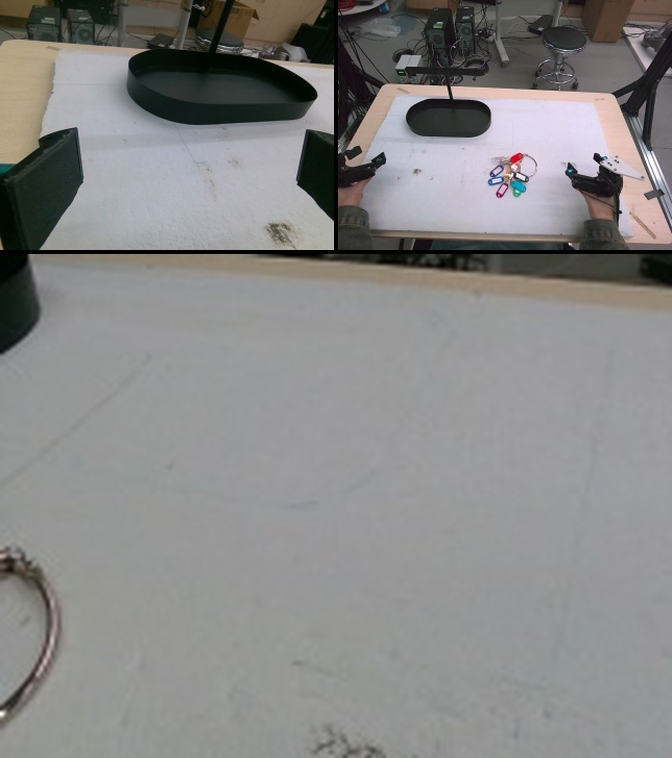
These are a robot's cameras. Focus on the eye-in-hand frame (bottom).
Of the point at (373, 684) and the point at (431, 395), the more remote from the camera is the point at (431, 395).
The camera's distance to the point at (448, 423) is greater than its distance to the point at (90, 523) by 5cm.
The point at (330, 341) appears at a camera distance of 38cm.
